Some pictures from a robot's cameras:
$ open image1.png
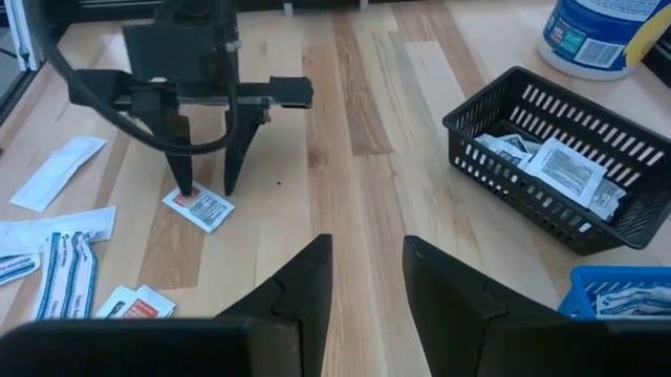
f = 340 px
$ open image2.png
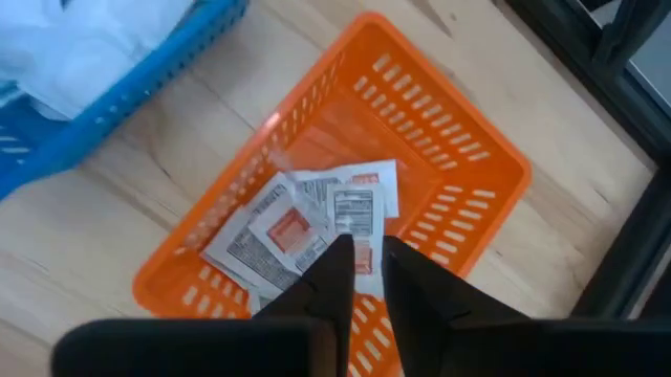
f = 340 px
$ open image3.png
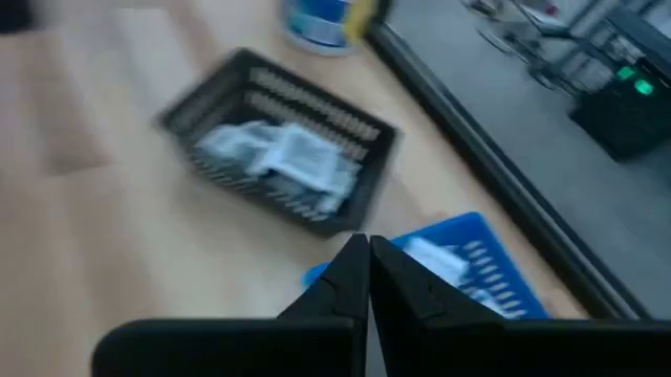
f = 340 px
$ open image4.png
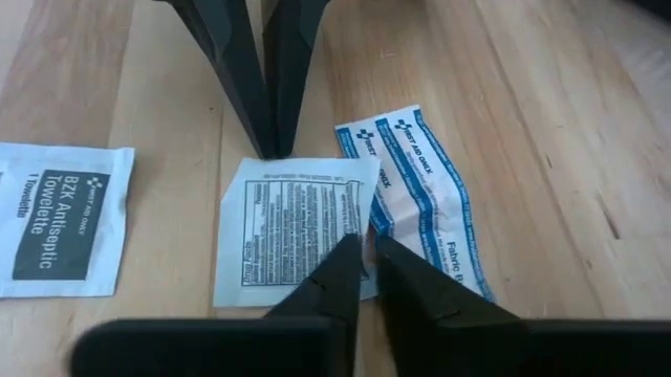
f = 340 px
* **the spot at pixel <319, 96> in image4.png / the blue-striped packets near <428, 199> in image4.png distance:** 59 millimeters.
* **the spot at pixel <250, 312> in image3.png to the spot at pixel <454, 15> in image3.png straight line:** 3040 millimeters.
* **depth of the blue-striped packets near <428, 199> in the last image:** 120 millimeters.
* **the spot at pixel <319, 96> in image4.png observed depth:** 137 millimeters.
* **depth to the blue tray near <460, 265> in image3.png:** 221 millimeters.
